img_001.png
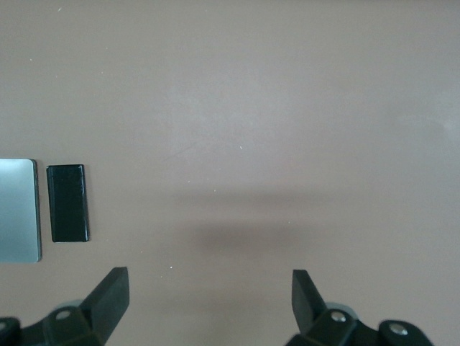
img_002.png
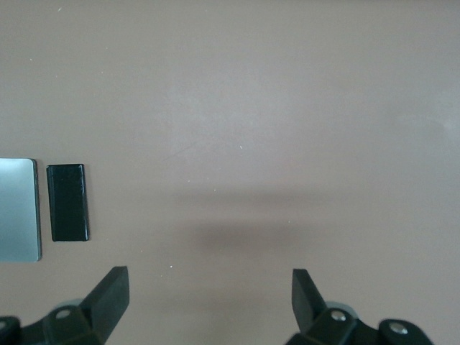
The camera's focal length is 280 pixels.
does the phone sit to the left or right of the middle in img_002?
Left.
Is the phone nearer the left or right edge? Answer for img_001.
Left.
